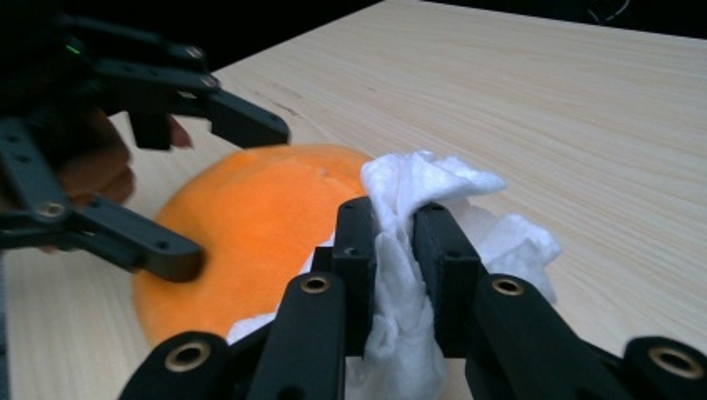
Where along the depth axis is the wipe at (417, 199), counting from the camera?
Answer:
9.6 centimeters.
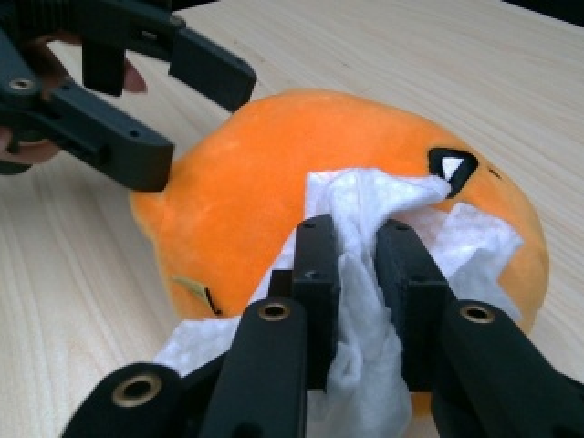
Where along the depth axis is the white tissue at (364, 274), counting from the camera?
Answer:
8.6 centimeters.
